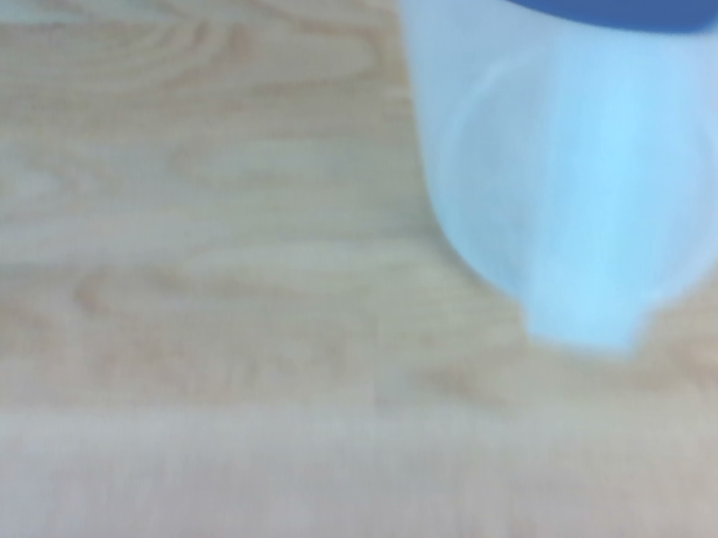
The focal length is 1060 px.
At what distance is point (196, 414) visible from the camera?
0.363m

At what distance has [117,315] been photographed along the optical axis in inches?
14.89

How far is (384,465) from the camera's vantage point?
350mm

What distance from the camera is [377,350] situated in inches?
14.37

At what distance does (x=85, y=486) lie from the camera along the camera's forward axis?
0.357 meters

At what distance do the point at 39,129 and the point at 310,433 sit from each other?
0.157 meters

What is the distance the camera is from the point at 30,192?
0.399 m

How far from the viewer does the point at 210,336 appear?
0.372m

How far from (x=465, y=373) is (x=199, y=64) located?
0.521 ft

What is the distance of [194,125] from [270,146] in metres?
0.030

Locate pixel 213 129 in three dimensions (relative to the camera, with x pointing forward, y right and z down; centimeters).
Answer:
(40.2, -5.4, -5.2)

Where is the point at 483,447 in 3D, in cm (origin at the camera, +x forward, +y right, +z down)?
(35.0, 4.1, 5.9)

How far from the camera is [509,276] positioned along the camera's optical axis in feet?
1.130

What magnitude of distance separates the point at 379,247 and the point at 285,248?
3.3 centimetres

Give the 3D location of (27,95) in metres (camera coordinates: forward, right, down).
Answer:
(0.415, -0.125, -0.066)

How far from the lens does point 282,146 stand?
39.7 centimetres

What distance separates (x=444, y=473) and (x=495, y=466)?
1.7 cm

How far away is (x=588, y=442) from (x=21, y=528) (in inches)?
7.24
